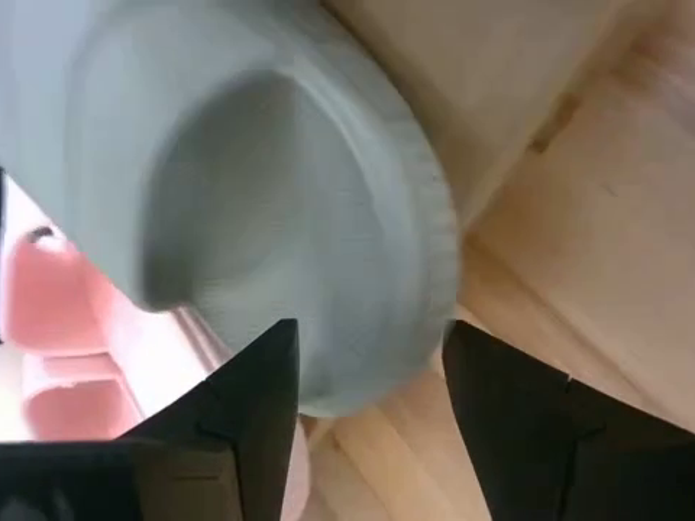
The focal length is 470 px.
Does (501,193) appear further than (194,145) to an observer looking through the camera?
Yes

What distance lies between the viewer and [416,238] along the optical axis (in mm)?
99

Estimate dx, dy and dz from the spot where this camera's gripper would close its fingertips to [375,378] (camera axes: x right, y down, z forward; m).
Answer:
(-0.001, 0.011, 0.004)

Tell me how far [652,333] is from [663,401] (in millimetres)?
20

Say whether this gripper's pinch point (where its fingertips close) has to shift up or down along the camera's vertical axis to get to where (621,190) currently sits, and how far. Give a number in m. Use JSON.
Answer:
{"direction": "up", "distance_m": 0.036}

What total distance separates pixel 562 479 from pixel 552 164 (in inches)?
3.71

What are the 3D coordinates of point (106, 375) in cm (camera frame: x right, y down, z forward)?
(-11.5, 5.5, 22.1)

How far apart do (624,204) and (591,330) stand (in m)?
0.038

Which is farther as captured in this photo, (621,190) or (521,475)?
(621,190)

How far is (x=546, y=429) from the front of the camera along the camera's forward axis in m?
0.064

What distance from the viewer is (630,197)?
0.394ft

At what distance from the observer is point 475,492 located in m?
0.186

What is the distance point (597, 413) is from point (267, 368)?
5.0 centimetres

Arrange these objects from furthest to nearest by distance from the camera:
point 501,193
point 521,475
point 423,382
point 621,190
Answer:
point 423,382 → point 501,193 → point 621,190 → point 521,475

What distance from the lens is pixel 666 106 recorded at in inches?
4.32

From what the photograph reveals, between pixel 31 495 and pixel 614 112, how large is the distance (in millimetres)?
134

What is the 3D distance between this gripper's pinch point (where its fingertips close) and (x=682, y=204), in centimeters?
7.8

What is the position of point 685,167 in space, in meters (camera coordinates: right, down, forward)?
(0.079, -0.022, 0.110)

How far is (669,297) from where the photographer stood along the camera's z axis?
0.120 m

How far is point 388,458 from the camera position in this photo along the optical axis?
0.715 feet

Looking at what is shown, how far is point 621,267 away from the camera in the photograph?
0.126 m

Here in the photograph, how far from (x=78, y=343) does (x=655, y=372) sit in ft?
0.753

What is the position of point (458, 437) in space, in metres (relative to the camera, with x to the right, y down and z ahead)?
(0.043, 0.069, 0.184)

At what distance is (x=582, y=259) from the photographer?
0.435 feet

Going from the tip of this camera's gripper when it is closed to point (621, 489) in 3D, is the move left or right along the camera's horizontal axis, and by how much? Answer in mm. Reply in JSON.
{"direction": "right", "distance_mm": 21}

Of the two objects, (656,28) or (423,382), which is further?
(423,382)

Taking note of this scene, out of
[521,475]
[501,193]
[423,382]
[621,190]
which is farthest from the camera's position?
[423,382]
